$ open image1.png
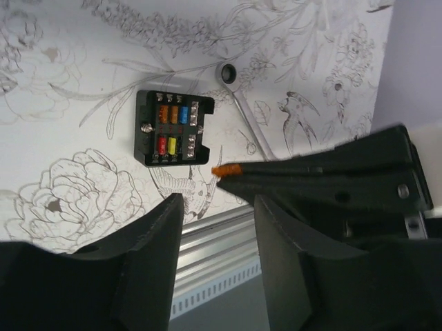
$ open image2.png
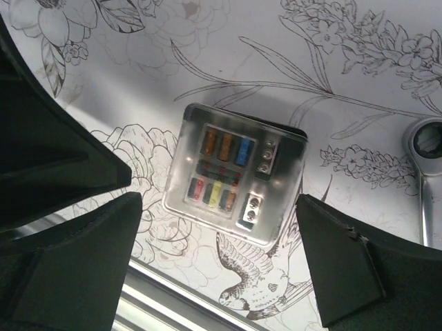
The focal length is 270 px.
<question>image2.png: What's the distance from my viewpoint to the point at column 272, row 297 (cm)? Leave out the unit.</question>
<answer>24.7</answer>
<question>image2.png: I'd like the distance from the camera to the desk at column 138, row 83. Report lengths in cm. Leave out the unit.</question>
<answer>23.1</answer>
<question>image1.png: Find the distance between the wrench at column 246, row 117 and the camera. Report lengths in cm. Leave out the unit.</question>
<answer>40.7</answer>
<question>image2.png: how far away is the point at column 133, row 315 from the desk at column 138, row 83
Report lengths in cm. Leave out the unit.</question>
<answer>23.3</answer>
